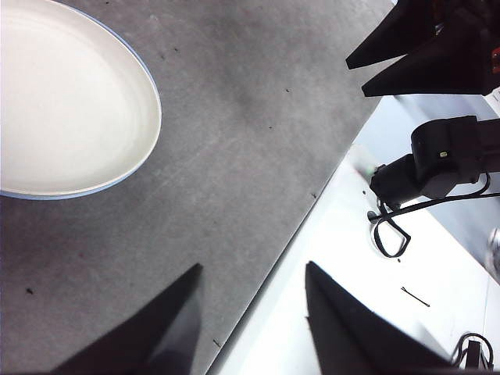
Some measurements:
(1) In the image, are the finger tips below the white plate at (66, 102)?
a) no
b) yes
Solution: b
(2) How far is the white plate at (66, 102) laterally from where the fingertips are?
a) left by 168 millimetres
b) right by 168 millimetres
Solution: a
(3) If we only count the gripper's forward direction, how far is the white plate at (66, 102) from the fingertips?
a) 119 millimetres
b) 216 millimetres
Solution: b
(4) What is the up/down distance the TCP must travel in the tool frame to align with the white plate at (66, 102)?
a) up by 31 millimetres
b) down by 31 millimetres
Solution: a
